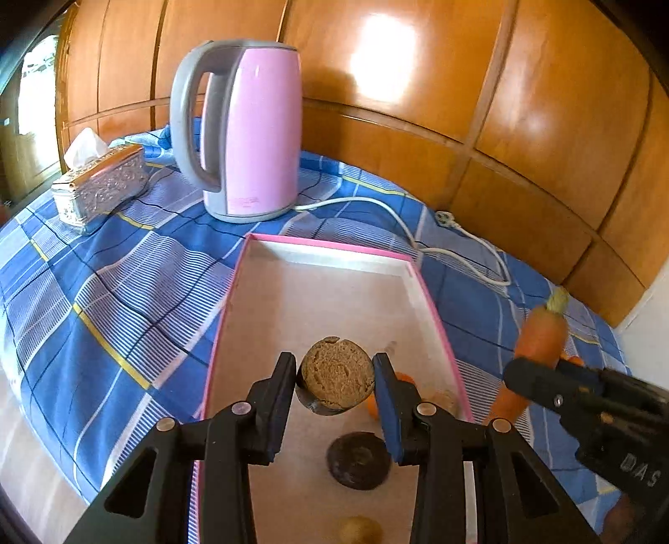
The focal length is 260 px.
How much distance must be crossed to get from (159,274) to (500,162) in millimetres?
553

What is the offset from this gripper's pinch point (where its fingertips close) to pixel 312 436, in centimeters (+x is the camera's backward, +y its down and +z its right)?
(-2.8, 6.6, -1.3)

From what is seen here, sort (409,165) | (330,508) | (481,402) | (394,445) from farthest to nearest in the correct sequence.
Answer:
(409,165)
(481,402)
(330,508)
(394,445)

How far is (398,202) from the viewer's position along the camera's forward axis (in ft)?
1.419

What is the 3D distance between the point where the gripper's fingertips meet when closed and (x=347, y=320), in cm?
11.0

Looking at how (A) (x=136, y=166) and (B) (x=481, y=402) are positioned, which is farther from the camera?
(A) (x=136, y=166)

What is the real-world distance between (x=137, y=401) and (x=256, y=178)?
269 millimetres

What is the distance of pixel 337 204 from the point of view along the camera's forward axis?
0.392m

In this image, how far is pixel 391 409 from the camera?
80mm

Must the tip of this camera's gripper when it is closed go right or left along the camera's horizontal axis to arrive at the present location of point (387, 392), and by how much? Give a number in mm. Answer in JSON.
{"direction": "right", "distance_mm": 20}

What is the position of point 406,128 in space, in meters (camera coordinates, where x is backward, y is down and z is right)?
(-0.379, -0.288, 0.131)

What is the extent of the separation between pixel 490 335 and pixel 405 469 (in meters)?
0.205

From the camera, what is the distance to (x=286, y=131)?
0.267 metres

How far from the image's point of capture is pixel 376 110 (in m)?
0.368

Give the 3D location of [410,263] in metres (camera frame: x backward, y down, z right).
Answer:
(-0.282, -0.032, 0.088)

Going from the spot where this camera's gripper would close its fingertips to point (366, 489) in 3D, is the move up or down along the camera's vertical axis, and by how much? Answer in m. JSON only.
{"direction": "down", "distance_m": 0.091}

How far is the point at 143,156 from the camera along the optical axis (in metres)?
0.317

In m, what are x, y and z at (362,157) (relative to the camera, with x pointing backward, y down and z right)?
(-0.433, -0.249, 0.055)

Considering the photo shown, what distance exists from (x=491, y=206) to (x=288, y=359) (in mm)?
485

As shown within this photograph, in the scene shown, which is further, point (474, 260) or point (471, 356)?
point (474, 260)

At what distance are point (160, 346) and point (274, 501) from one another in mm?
148

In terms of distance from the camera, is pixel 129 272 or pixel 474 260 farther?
pixel 474 260

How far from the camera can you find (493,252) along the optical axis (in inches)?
15.80

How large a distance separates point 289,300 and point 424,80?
41.8 centimetres

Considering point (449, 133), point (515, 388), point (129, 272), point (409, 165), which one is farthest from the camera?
point (409, 165)

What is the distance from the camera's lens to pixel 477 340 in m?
0.264

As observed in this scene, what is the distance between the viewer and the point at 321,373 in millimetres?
106
